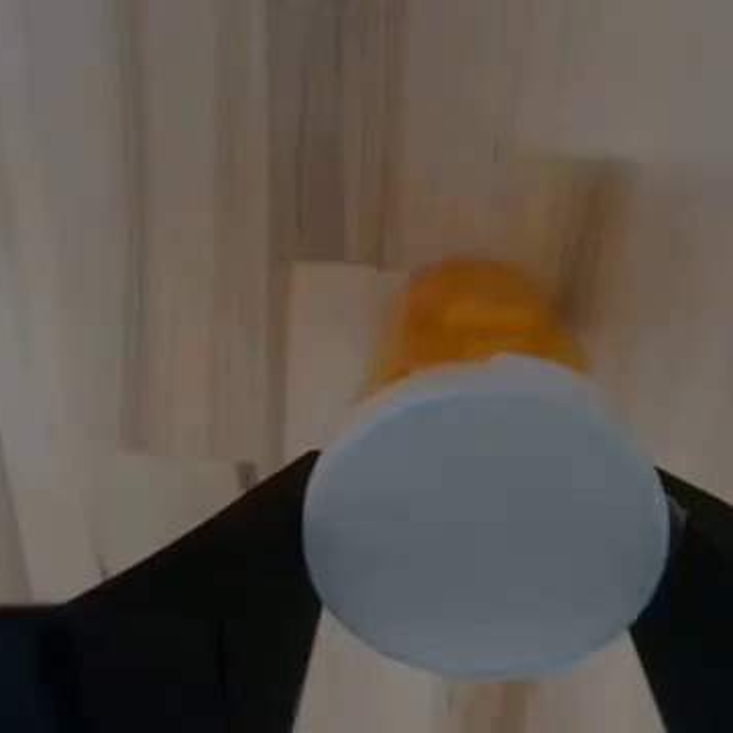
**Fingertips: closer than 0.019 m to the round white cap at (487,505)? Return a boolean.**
false

